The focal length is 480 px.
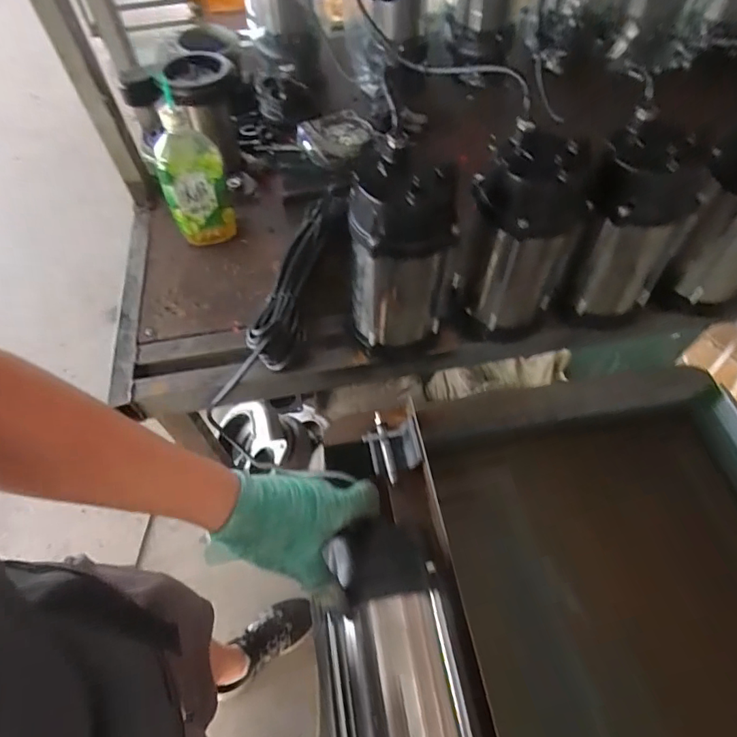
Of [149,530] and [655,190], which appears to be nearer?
[655,190]

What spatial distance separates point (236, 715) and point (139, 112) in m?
1.300

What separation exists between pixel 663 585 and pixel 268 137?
109.3 centimetres

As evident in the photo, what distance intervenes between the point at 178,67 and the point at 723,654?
1.298 m

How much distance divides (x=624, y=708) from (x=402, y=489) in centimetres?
45.6

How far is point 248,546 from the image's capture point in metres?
0.376

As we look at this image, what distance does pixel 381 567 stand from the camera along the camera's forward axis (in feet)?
1.411

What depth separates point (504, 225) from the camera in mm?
570

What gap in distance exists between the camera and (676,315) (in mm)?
731

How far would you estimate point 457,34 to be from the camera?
1.102 m

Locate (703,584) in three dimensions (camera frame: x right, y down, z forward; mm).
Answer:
(494, 319, 707)

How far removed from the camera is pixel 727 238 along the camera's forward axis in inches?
26.10

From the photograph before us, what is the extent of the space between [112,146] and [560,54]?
3.437 ft

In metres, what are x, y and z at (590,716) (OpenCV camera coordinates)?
(0.310, 0.485, 0.669)

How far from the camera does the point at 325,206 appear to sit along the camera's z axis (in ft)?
2.776

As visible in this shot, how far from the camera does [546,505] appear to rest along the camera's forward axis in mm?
807

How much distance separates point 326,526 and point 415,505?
0.663 feet

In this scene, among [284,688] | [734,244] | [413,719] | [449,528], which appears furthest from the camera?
[284,688]

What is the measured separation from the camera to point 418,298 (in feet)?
2.249

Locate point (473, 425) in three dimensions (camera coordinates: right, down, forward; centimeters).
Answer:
(14.6, 7.9, 66.9)

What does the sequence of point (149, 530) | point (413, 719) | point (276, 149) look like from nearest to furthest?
point (413, 719) < point (276, 149) < point (149, 530)

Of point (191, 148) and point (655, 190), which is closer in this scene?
point (655, 190)

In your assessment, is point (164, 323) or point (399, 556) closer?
point (399, 556)
